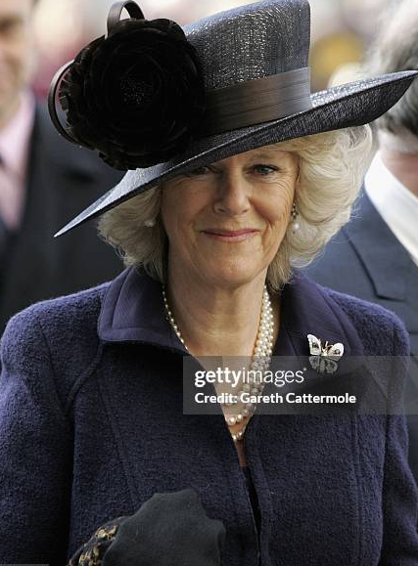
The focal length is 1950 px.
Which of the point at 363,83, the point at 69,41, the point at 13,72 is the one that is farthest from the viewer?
the point at 69,41

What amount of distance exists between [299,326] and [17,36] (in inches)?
45.5

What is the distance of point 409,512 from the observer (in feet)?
12.2

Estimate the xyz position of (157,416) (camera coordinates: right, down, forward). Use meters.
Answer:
(-0.09, 0.23, 3.41)

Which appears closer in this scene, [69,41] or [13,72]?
[13,72]

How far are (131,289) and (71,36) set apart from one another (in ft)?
6.63

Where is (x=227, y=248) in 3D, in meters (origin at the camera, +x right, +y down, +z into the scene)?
(0.03, -0.06, 3.38)

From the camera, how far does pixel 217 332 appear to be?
365 cm

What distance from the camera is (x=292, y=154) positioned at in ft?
11.6

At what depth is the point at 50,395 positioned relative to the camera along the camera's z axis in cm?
332

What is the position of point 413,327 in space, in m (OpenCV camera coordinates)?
(0.45, 0.10, 4.25)

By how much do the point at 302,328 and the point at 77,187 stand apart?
0.97m

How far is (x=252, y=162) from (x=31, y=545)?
753 millimetres

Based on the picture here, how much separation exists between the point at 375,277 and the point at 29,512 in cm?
138

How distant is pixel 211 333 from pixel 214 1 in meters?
3.29

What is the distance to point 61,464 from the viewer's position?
331cm

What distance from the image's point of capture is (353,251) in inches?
177

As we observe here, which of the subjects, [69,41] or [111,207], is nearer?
[111,207]

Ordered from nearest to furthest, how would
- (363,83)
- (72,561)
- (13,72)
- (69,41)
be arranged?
1. (72,561)
2. (363,83)
3. (13,72)
4. (69,41)

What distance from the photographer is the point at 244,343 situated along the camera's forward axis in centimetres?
372

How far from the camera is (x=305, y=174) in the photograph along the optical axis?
3.60 m

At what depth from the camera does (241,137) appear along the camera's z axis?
3106 mm
